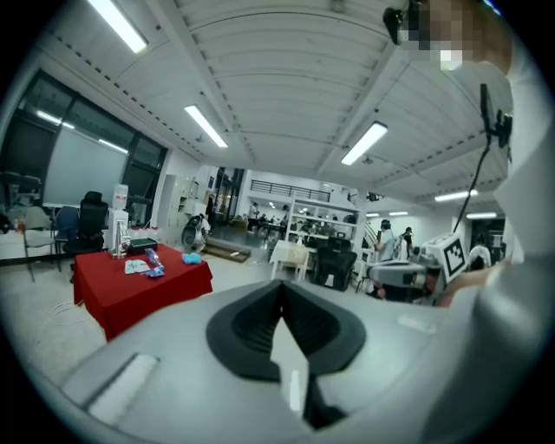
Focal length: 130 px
### In the actual world, the point at (x=366, y=175) is how far from the point at (x=297, y=259)? No need to be exact.
approx. 3.2 m

### From the camera, how far is the point at (x=362, y=186)? No need to be exact.
approx. 3.8 m

### Depth of the point at (x=169, y=170) from the viewer? No need to be exact.
approx. 2.8 m

### Which of these is closer to the viewer: the point at (x=267, y=146) or the point at (x=297, y=259)?
the point at (x=297, y=259)

### Which is closer to where the photo was taken from, the point at (x=366, y=175) or the point at (x=342, y=134)?
the point at (x=342, y=134)

